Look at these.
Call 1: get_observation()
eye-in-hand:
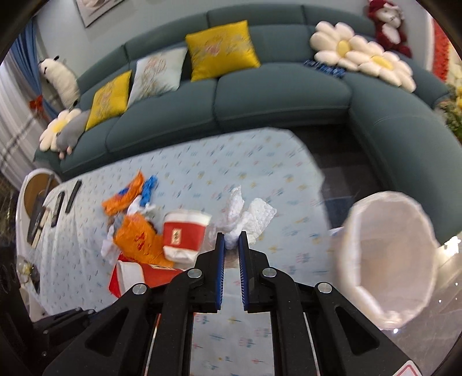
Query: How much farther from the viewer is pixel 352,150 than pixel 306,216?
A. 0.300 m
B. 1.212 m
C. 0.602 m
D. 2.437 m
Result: C
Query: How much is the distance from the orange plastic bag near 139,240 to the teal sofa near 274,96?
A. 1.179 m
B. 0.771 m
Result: B
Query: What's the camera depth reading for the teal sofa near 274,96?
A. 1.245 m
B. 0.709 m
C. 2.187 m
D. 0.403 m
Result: B
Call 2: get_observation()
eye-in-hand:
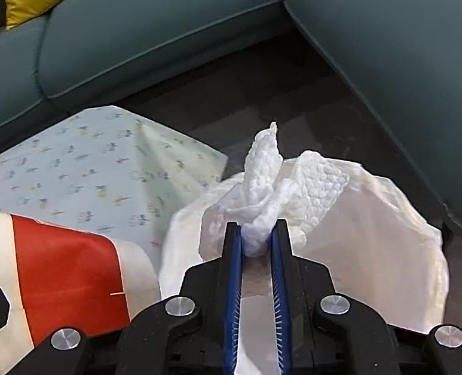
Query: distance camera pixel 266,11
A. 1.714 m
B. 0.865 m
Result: B
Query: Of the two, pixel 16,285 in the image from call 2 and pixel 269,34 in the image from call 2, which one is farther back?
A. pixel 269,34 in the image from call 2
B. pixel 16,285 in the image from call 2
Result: A
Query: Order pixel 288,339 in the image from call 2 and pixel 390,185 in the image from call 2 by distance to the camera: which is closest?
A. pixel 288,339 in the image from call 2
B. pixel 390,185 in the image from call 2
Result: A
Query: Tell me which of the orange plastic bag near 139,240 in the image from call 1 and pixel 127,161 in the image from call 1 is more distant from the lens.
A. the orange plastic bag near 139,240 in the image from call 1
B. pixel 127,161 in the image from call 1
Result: B
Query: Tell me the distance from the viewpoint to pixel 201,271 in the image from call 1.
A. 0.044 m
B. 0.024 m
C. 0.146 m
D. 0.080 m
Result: D
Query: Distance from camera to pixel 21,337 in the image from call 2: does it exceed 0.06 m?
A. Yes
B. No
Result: A
